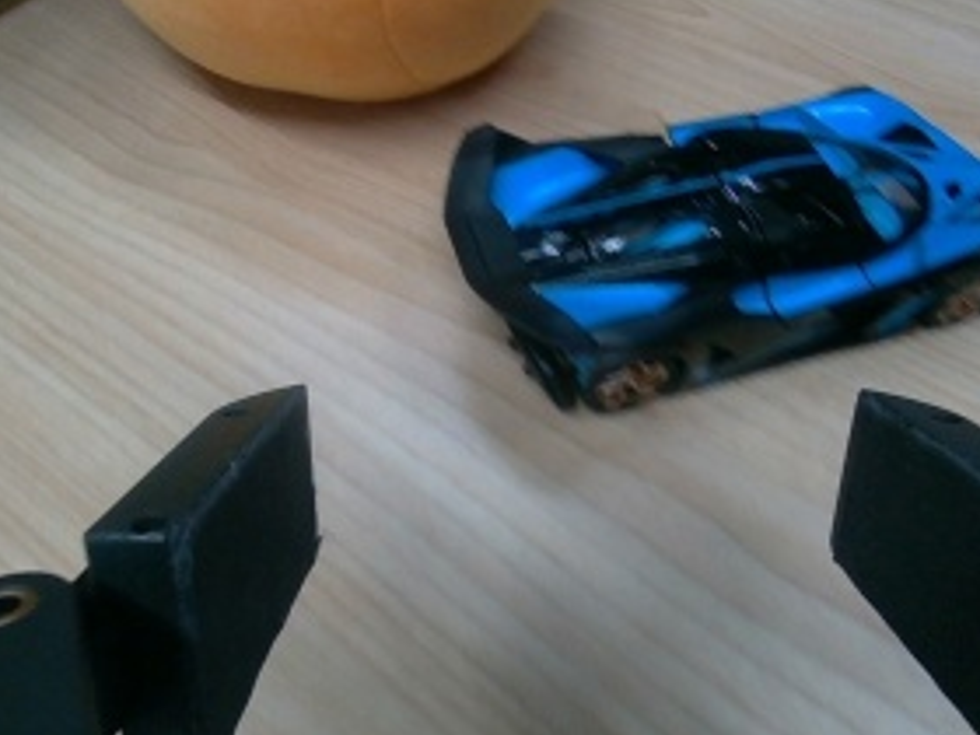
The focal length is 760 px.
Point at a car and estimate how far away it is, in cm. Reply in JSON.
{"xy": [708, 250], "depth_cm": 16.8}
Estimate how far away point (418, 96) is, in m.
0.24
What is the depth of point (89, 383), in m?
0.18
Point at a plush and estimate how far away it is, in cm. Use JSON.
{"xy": [323, 40], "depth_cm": 19.7}
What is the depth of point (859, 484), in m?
0.10
